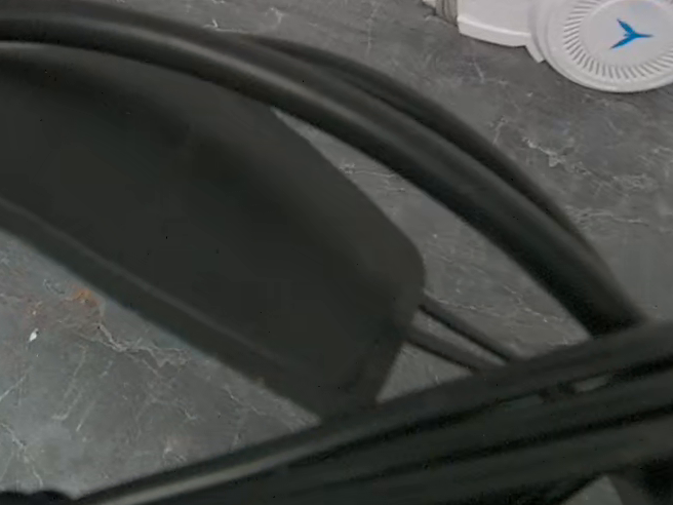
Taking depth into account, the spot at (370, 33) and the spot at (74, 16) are 342 millimetres apart.
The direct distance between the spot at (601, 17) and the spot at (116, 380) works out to 277 millimetres.
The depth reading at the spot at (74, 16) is 84 millimetres.
